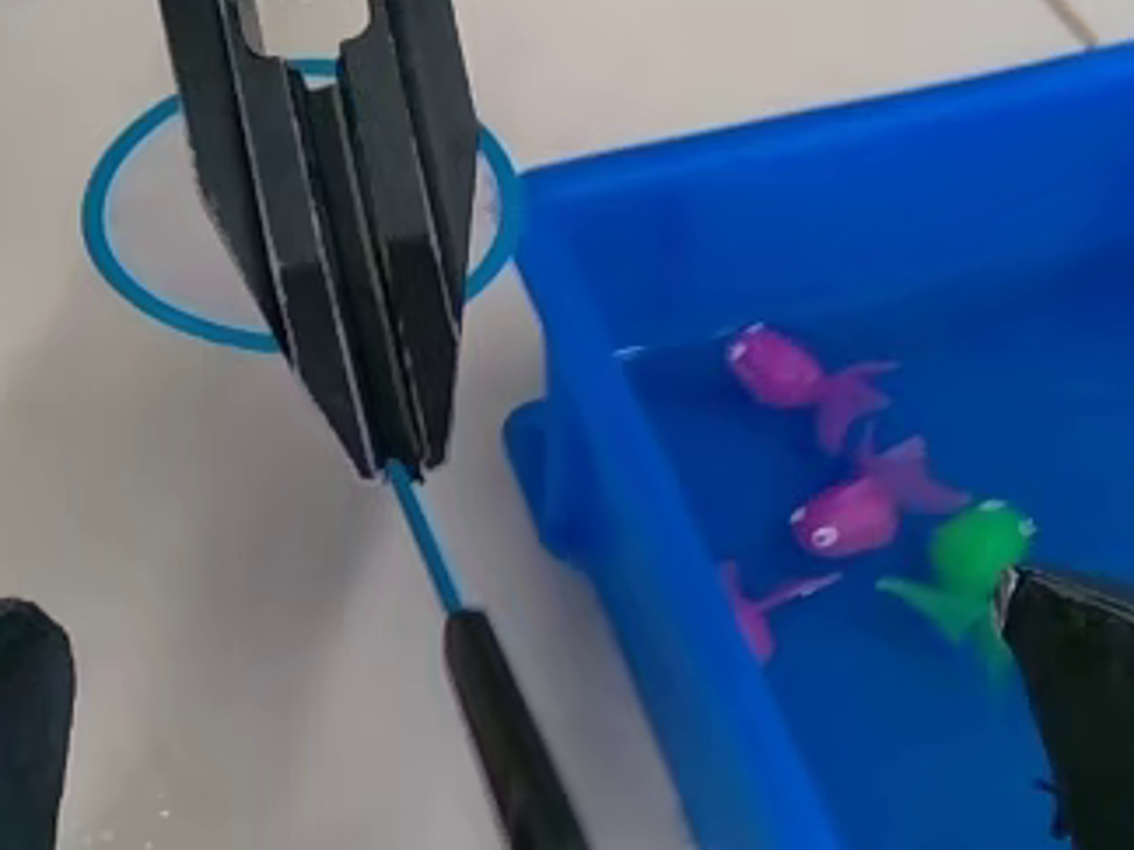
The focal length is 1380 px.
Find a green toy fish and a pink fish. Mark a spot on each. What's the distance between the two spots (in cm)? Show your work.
Green toy fish: at (971, 550), depth ≈ 28.0 cm
Pink fish: at (855, 515), depth ≈ 29.0 cm
Offset across the image ≈ 2.2 cm
Depth offset = 29.0 − 28.0 = 1.0 cm
Distance = √(offset across the image² + depth offset²) = √(2.2² + 1.0²) = 2.4 cm
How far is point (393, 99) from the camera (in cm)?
17.1
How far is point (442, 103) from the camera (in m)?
0.173
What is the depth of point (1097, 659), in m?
0.087
